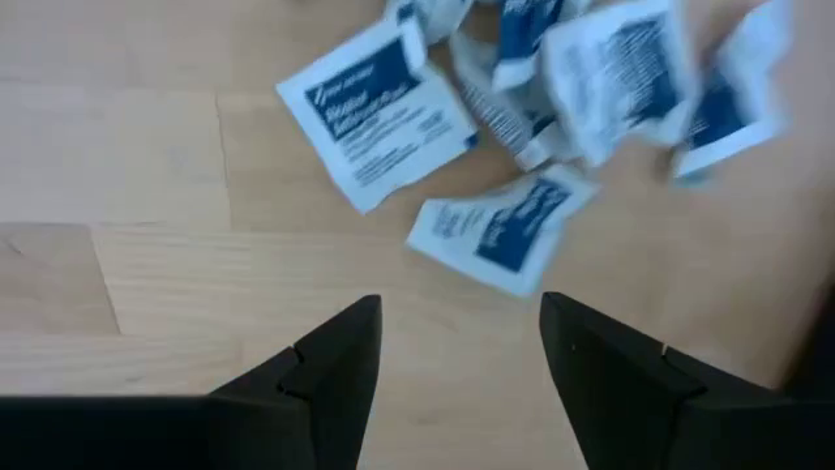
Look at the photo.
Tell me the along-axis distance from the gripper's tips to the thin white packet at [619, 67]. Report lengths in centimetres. 3.7 cm
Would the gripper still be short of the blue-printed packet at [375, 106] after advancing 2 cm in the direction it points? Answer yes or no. Yes
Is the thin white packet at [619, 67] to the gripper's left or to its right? Right
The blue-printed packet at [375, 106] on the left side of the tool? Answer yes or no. Yes
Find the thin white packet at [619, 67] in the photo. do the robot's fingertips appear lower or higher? Lower
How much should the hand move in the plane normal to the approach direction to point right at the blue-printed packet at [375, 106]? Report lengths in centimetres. Left 2.5 cm / up 4.8 cm
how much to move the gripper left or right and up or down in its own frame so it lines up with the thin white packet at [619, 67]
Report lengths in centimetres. Right 4.8 cm / up 5.9 cm
